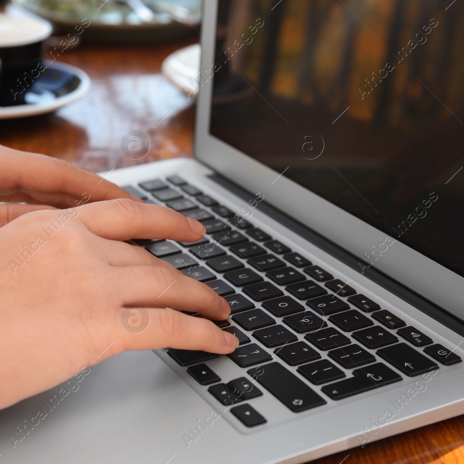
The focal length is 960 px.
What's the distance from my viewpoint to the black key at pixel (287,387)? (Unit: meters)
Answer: roughly 0.414m
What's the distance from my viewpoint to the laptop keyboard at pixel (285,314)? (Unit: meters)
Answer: roughly 0.463m
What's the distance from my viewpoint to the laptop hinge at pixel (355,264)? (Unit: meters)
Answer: roughly 0.512m
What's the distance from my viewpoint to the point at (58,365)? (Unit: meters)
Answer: roughly 0.406m
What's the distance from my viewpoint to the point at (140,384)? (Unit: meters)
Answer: roughly 0.422m
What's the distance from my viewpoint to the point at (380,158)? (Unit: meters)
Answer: roughly 0.504m
